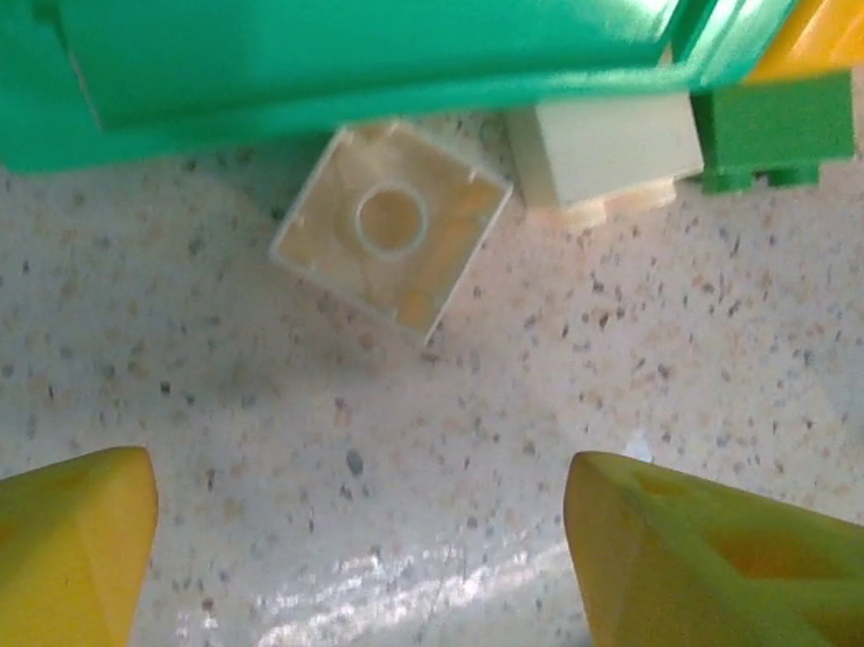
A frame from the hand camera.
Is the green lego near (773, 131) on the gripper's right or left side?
Right
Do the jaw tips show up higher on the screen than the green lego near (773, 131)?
No
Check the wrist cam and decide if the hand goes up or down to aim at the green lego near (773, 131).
Up
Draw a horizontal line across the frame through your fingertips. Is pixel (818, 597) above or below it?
Below
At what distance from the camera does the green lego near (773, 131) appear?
126 mm
